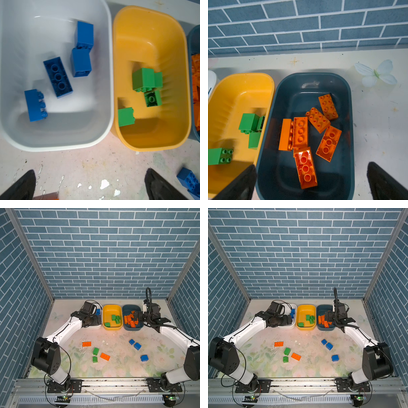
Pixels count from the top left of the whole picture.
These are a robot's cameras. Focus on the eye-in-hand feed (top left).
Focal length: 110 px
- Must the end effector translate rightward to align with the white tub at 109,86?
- yes
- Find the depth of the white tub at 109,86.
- Around 18.4 cm.
